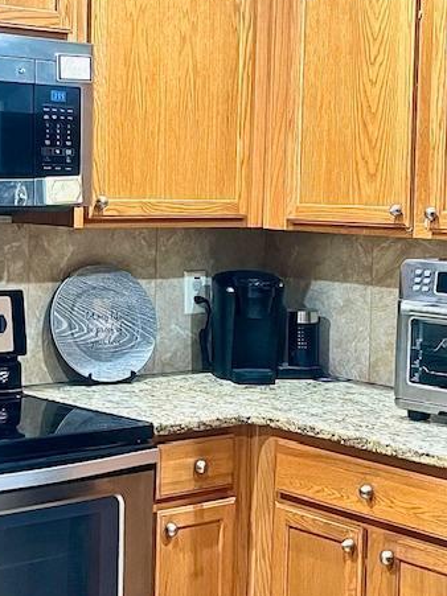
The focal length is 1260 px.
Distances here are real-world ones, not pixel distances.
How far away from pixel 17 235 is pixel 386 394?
1.08 metres

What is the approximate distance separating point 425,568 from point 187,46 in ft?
4.78

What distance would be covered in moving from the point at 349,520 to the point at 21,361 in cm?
99

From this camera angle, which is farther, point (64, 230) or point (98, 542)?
point (64, 230)

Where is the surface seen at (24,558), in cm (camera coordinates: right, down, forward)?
(-43, 57, 275)

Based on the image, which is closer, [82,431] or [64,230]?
[82,431]

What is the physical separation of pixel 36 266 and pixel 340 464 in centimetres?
100

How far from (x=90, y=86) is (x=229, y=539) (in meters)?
1.18

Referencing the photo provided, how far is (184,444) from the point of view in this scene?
305cm

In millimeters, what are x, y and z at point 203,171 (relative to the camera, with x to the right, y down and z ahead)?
(-55, -341, 3379)

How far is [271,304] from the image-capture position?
3513 mm

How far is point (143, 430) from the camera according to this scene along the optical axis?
9.47ft

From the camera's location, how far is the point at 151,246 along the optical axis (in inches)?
143

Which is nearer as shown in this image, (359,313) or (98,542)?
(98,542)

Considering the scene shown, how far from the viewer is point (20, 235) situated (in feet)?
11.0

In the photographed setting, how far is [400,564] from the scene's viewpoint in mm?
2884

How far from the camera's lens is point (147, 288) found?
362 cm

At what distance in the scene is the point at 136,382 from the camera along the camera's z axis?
348 centimetres

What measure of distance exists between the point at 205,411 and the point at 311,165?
0.75m

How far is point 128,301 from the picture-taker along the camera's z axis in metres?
3.52

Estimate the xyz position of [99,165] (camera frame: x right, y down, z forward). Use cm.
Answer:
(-31, -33, 316)
